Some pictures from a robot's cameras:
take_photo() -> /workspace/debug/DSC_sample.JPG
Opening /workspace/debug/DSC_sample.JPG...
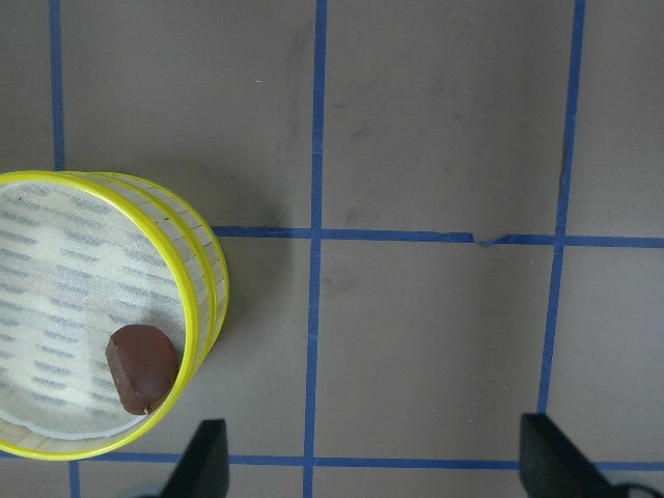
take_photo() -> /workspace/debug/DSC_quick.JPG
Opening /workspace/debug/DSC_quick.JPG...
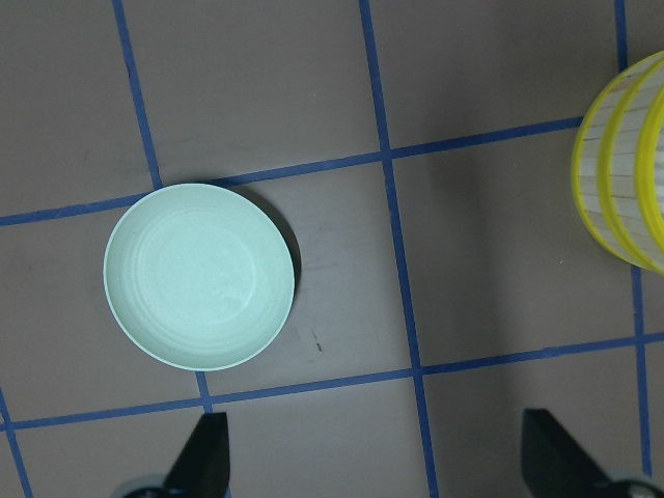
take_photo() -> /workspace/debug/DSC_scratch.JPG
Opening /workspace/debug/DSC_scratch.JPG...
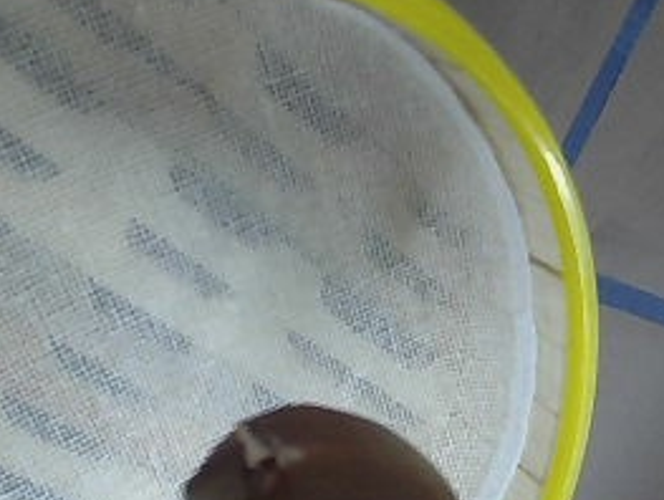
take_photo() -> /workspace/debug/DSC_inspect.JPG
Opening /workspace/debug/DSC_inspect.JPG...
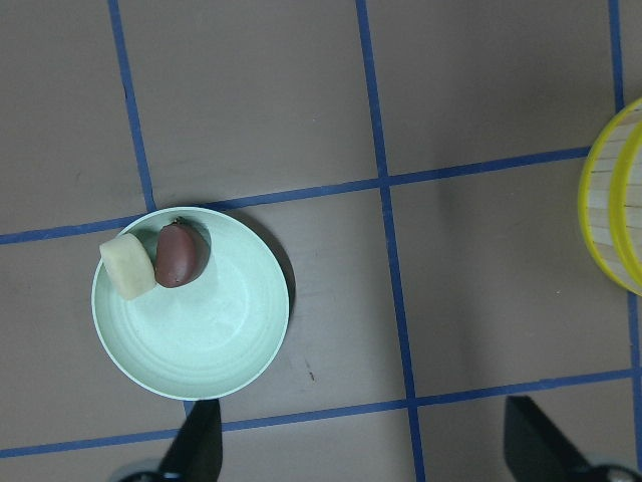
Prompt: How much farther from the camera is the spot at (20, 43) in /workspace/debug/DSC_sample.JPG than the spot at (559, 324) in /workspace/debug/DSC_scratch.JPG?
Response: 17.8cm

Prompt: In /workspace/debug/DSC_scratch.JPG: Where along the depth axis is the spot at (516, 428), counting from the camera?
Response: Roughly 28.2cm

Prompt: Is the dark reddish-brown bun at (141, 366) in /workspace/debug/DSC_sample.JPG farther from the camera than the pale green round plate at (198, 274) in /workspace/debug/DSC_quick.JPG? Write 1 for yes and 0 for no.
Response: 0

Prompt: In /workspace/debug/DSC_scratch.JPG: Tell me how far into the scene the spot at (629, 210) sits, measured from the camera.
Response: Roughly 44.0cm

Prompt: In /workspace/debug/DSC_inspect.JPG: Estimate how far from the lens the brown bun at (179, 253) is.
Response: Roughly 45.0cm

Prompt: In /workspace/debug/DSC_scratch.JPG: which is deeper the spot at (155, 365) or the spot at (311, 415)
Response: The spot at (155, 365)

